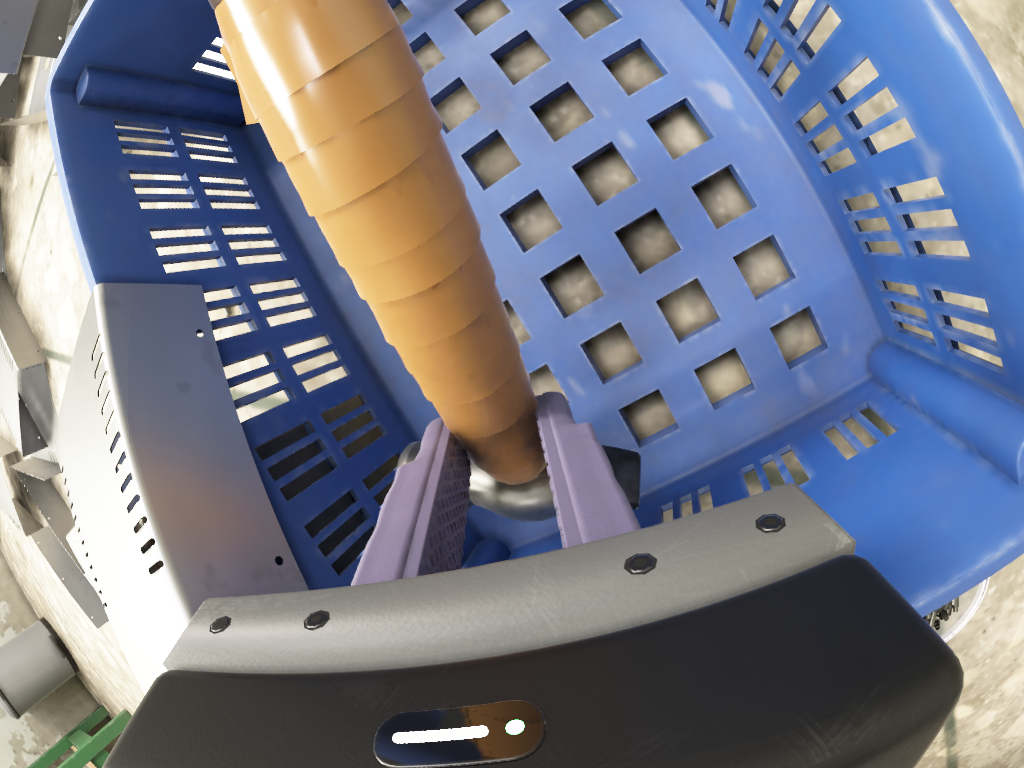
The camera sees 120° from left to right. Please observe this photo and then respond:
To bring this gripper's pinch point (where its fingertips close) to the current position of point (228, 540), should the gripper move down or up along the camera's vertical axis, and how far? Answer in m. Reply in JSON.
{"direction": "down", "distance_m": 0.042}

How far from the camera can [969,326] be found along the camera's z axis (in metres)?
0.203

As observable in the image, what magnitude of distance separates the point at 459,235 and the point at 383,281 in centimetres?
2.1

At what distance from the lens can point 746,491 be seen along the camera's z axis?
8.34 inches

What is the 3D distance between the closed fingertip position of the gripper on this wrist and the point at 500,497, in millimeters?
29

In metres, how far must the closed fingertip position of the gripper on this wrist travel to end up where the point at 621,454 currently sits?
0.051

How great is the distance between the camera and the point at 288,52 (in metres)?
0.069

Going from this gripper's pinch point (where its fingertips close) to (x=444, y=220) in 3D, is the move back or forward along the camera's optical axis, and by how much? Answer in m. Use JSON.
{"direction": "back", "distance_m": 0.081}

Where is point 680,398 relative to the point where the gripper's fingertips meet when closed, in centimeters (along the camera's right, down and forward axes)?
(9.6, -1.1, 7.3)

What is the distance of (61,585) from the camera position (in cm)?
78.4

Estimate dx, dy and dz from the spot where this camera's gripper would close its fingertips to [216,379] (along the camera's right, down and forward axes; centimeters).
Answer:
(-12.7, -2.1, 0.6)

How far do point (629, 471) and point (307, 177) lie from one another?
157mm

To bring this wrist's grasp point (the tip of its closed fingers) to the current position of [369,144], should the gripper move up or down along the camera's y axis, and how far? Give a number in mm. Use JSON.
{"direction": "up", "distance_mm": 66}

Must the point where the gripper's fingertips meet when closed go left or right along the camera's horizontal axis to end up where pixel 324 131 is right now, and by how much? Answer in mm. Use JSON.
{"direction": "left", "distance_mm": 33}

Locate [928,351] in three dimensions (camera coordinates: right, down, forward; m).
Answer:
(0.187, -0.015, 0.164)

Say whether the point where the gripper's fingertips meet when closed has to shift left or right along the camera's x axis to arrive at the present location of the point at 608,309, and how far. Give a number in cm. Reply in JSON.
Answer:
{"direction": "right", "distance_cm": 5.6}

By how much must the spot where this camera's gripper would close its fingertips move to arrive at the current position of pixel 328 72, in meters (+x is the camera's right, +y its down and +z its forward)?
(-0.030, -0.077, -0.111)

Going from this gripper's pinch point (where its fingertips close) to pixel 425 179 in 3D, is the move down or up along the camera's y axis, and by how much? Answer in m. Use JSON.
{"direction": "up", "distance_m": 0.062}

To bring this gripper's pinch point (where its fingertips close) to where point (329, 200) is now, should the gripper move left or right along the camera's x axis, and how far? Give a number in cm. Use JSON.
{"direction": "left", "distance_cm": 3.5}

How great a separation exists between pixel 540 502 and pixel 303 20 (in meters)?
0.175
